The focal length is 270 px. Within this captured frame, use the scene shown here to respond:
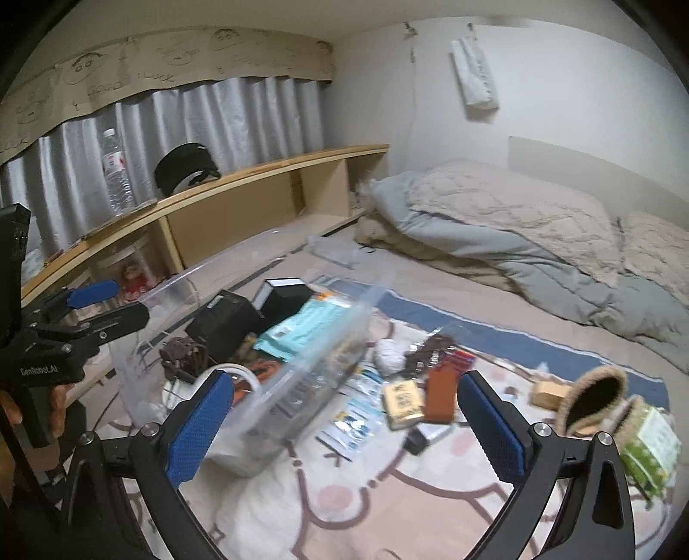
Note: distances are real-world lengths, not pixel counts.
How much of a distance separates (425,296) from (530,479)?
0.64 metres

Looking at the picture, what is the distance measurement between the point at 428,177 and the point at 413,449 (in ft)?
2.57

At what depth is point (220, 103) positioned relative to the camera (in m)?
0.74

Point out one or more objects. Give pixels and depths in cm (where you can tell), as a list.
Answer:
- brown case (439, 394): 37.3 cm
- yellow card (403, 399): 38.8 cm
- bin (327, 358)
- patterned rug (366, 496): 27.8 cm
- fuzzy slipper (594, 401)

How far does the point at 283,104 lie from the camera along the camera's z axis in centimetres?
101.1

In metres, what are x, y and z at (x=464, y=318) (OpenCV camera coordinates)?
(0.271, 0.049, 0.568)

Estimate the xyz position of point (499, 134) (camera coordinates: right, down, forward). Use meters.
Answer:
(0.632, -0.672, 0.813)

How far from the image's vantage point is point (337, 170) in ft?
3.35

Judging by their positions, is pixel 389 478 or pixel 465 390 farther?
pixel 389 478

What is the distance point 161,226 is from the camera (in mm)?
542

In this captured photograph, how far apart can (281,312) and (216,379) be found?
1.128ft

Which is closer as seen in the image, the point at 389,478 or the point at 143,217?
the point at 389,478

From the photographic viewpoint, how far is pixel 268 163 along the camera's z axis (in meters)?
0.71

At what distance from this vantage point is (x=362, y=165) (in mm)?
1314

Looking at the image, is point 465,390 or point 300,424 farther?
point 300,424

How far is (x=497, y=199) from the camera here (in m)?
0.66

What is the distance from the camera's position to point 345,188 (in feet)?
3.43

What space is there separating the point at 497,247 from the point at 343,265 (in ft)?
1.47
